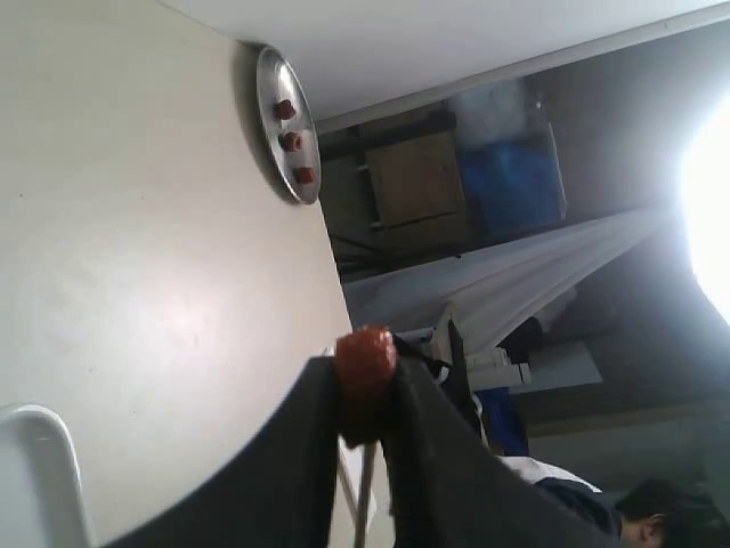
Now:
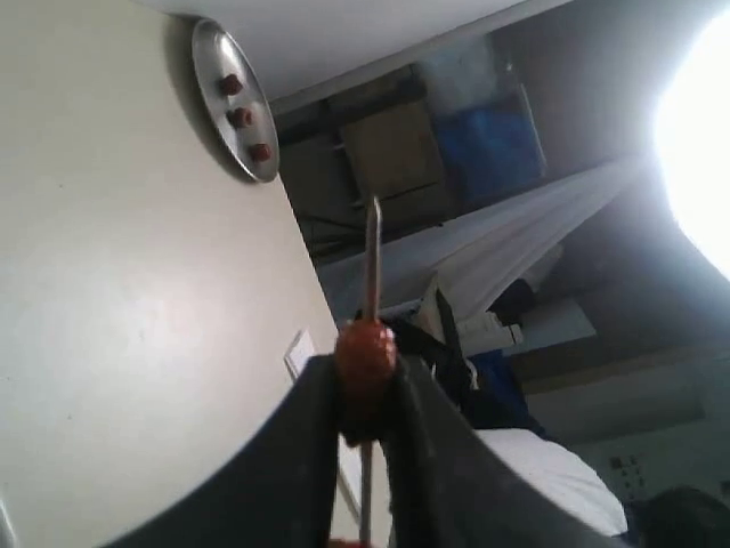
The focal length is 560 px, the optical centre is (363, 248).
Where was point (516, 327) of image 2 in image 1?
[525, 365]
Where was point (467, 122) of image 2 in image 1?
[491, 156]
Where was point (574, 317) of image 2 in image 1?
[582, 362]
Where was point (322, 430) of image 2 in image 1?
on the gripper
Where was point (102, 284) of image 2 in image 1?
[167, 290]
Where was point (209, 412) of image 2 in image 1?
[245, 419]
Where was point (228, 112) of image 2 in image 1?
[280, 135]
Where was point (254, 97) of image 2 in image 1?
[304, 124]
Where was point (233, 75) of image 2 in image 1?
[287, 101]
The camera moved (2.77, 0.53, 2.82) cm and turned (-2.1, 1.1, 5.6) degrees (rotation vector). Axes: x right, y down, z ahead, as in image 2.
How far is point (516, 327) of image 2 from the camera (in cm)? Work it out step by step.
Match in image 1: (525, 365)
Lens distortion: small
Corrected for the turn = (525, 365) rotated by (2.1, -1.1, -5.6) degrees = (522, 328)
Parallax in x = 522 − 516 = 6 px, too small to triangulate
Depth by eye ≈ 197.7 cm
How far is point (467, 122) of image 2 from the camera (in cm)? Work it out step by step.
Match in image 1: (491, 156)
Lens distortion: small
Corrected for the turn = (491, 156) rotated by (2.1, -1.1, -5.6) degrees = (470, 124)
Parallax in x = 470 − 467 = 3 px, too small to triangulate
Depth by eye ≈ 343.1 cm
